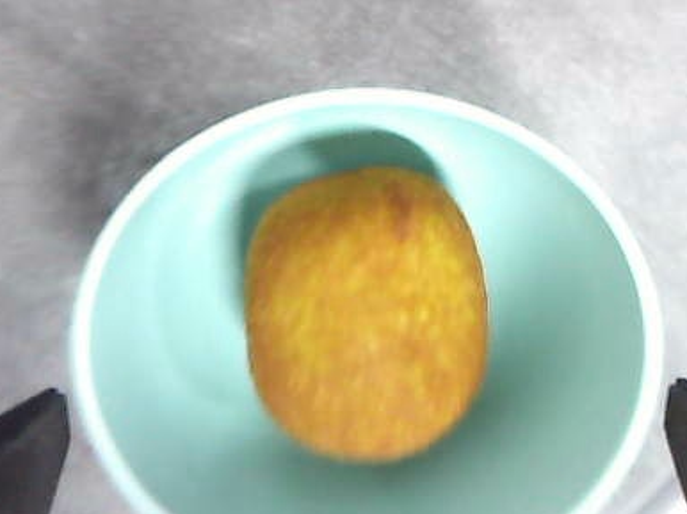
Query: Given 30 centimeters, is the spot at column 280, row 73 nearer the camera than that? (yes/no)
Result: Yes.
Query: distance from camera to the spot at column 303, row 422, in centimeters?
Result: 19.0 centimeters.
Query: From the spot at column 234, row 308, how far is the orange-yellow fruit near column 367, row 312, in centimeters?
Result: 5.5 centimeters.
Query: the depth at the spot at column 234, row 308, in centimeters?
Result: 22.0 centimeters.
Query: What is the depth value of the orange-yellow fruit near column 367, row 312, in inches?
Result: 7.0 inches.
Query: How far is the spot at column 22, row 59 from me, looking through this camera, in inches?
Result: 8.1 inches.
